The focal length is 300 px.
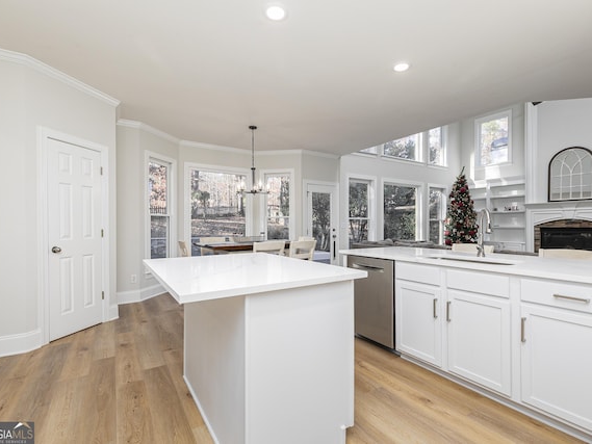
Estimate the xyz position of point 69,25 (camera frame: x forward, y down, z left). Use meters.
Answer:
(2.27, -1.48, 1.71)

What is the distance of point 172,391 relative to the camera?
6.71ft

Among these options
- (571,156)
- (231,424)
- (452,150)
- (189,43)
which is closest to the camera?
(231,424)

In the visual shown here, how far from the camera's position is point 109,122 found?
3.60m

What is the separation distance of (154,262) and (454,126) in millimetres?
9712

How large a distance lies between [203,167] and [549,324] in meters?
5.45

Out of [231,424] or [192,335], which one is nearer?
[231,424]

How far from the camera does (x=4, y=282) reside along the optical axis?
266 cm

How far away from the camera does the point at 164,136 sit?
506cm

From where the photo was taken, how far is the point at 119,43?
2480 millimetres

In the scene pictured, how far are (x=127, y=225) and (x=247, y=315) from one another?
3916 mm

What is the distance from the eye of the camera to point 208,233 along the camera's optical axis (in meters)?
5.84

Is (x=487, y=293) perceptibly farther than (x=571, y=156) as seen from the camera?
No

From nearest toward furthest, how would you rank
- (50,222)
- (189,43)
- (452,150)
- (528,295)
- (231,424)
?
1. (231,424)
2. (528,295)
3. (189,43)
4. (50,222)
5. (452,150)

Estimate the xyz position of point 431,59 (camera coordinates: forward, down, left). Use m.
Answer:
(2.68, -1.47, -1.23)

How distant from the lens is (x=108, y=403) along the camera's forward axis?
1.90 meters

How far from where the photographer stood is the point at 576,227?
21.0 feet

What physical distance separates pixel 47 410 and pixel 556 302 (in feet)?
9.89

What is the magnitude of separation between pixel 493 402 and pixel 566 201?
6.90 metres

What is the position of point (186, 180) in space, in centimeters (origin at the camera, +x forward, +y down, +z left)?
(552, -77, 201)

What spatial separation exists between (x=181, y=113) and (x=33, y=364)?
3.19 m

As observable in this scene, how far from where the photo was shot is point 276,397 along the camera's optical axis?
51.2 inches

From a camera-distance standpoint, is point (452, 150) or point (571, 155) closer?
point (571, 155)
